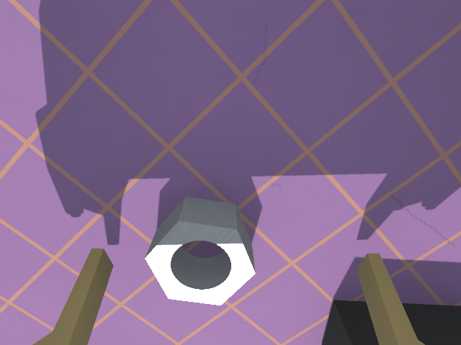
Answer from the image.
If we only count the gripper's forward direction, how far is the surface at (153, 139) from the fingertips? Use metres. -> 0.029 m
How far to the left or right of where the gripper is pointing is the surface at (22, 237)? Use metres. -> 0.098 m left
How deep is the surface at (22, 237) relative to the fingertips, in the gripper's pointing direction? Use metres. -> 0.009 m
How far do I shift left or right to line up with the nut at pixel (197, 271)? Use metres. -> 0.016 m left
